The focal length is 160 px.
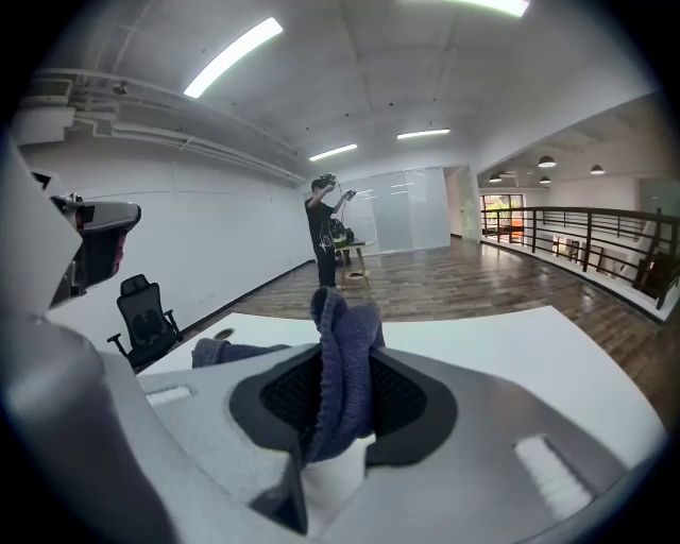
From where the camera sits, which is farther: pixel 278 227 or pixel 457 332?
pixel 278 227

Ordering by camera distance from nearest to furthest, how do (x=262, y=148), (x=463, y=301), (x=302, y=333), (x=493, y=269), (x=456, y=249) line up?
(x=302, y=333) < (x=463, y=301) < (x=493, y=269) < (x=262, y=148) < (x=456, y=249)

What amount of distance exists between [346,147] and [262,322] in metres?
3.67

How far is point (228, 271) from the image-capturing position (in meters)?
2.39

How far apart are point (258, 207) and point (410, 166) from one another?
377.6 centimetres

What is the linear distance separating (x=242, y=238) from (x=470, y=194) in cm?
549.6

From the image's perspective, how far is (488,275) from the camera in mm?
1847

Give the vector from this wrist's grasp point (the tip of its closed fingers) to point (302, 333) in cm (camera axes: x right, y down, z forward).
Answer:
(-9.0, 8.3, 21.5)

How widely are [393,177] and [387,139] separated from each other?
1.06 m

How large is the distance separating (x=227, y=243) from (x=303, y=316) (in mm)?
1935

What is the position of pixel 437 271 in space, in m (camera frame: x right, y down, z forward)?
(1.432, 0.033, 2.386)

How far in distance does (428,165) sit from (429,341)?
4631 millimetres

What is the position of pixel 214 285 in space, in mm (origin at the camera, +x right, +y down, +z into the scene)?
(-2116, 252, 2109)

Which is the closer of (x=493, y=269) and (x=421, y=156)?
(x=493, y=269)

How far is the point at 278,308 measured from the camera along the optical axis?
207.5 cm

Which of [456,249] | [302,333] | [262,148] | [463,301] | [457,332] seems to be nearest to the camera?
[457,332]

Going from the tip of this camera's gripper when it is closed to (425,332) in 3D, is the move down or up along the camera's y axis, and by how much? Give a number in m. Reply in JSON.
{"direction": "down", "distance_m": 0.061}

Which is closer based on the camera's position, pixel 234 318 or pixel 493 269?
pixel 234 318

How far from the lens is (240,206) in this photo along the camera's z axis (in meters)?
2.64

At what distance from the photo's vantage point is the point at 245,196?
2.75 meters

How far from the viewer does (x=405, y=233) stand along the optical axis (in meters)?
4.05

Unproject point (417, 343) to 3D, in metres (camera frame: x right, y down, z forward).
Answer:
(0.116, 0.125, 0.244)

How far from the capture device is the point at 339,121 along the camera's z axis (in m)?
2.80

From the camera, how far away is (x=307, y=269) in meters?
4.14

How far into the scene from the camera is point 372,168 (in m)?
3.76

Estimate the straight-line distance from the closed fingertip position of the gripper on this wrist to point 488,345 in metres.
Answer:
0.26

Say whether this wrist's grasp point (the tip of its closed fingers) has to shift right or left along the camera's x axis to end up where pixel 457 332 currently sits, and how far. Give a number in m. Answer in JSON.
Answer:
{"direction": "right", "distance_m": 0.206}
